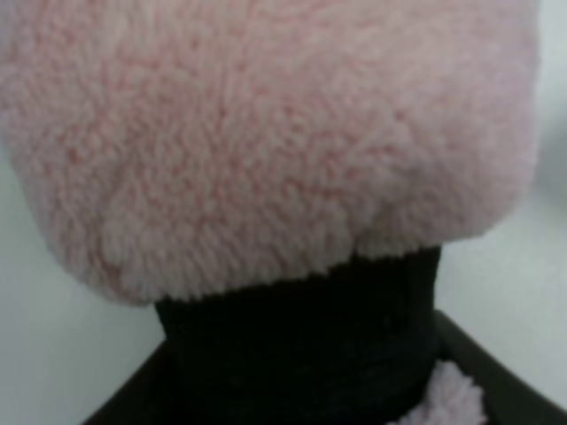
If I'm looking through this camera, how far away is the spot at pixel x=67, y=258? Answer: The photo places the spot at pixel x=67, y=258 at a depth of 76 millimeters.
I'd like the distance from the camera to the spot at pixel x=353, y=121. Answer: The camera's distance to the spot at pixel x=353, y=121 comes out to 62 millimeters.
how far away is the spot at pixel x=36, y=309 from the camera in this shot Answer: By my estimate, the spot at pixel x=36, y=309 is 134 millimeters from the camera.
What's nearer the camera in this picture, the spot at pixel x=205, y=162 or the spot at pixel x=496, y=284? Answer: Between the spot at pixel x=205, y=162 and the spot at pixel x=496, y=284, the one closer to the camera is the spot at pixel x=205, y=162.
